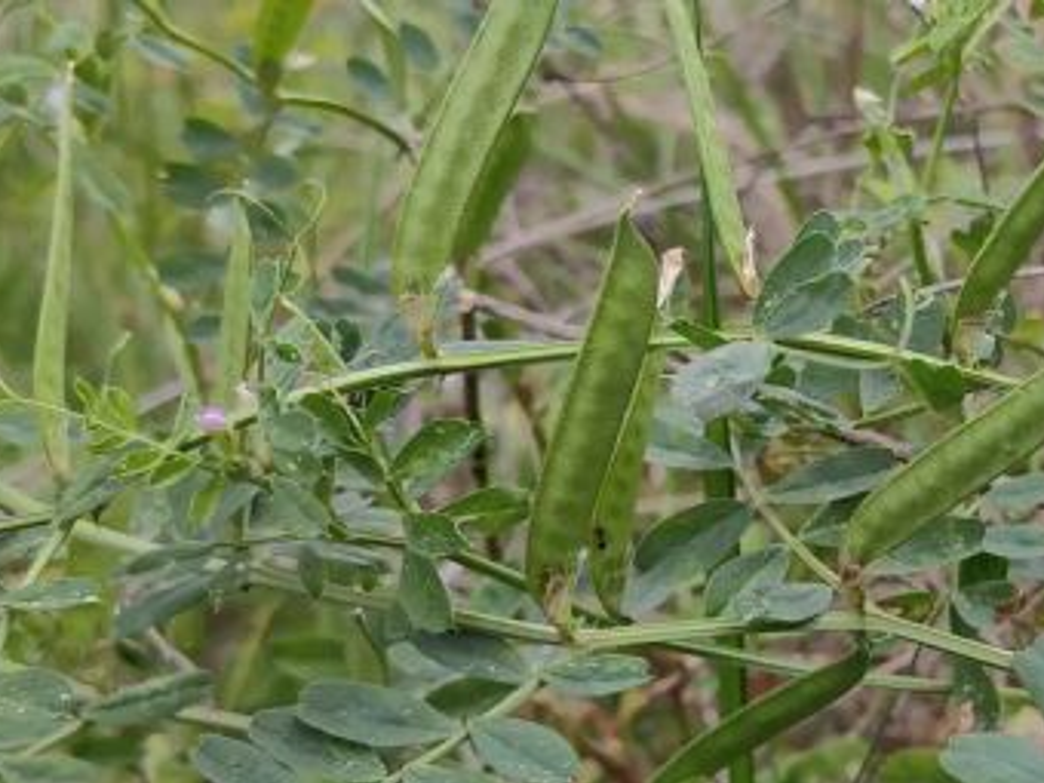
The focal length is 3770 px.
Camera-to-green seed pod at (600, 422) range?
1: 0.481 m
2: 0.888 m
3: 0.261 m
4: 1.638 m
-> 1
Tell me the distance from the camera to the point at (419, 600).
1: 0.267 m
2: 0.501 m
3: 1.758 m
4: 0.938 m
-> 2
i need the depth for the point at (462, 124)
1: 0.508 m
2: 0.280 m
3: 0.922 m
4: 0.154 m
-> 1
depth from camera for the point at (888, 514)
1: 2.098 m
2: 0.489 m
3: 1.013 m
4: 4.348 m
-> 2
Give me the depth of the point at (591, 535).
1: 0.770 m
2: 0.500 m
-> 2
How long would a straight line from the green seed pod at (600, 422) to the point at (888, 514) be?
1: 0.040 m
2: 0.086 m
-> 1
